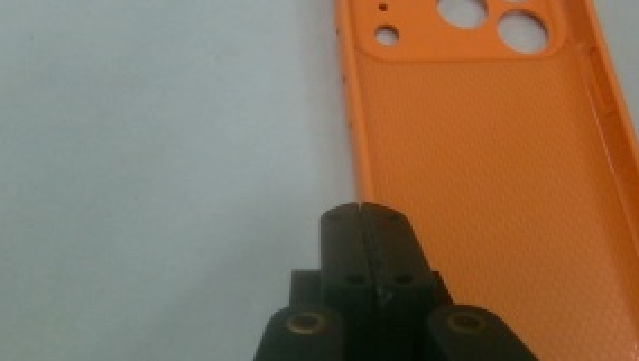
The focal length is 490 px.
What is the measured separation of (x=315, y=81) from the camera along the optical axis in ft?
0.480

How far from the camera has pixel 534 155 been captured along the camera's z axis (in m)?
0.138

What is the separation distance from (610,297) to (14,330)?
14.7 centimetres

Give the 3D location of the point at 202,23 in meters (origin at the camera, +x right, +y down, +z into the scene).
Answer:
(-0.036, -0.048, 0.152)

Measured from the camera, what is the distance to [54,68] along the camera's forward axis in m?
0.141

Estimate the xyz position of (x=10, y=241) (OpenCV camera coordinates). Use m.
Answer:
(-0.078, 0.015, 0.119)

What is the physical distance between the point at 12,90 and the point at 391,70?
0.109 meters

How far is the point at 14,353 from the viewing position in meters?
0.108

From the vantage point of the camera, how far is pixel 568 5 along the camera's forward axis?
15.9 centimetres

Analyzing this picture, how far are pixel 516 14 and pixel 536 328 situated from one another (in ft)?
0.335

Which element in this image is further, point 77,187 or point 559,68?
point 559,68

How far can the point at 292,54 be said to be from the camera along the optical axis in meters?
0.150

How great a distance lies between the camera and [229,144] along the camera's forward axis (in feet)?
0.444

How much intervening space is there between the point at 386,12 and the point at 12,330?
13.5 centimetres

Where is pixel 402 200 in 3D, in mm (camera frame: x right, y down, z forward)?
(22, 5, 127)

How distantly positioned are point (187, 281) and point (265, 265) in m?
0.020

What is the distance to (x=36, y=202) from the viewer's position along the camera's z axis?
0.124 meters

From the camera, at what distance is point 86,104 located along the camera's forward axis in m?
0.137

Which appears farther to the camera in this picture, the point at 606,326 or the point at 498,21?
the point at 498,21

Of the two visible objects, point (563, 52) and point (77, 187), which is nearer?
point (77, 187)

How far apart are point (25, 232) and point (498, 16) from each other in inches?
5.91
